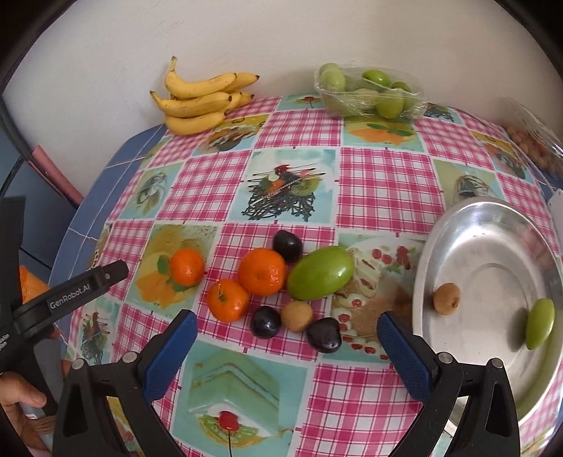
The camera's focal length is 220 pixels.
<question>After rotating the frame by 180°, which direction from the small brown fruit at [446, 297], right or left, would you look to find the green fruit at [325, 270]?
A) left
B) right</question>
<answer>B)</answer>
<question>Would pulling the green fruit at [325, 270] toward the small brown fruit at [446, 297] mean dragging it to the left in the image?
A) yes
B) no</question>
<answer>B)</answer>
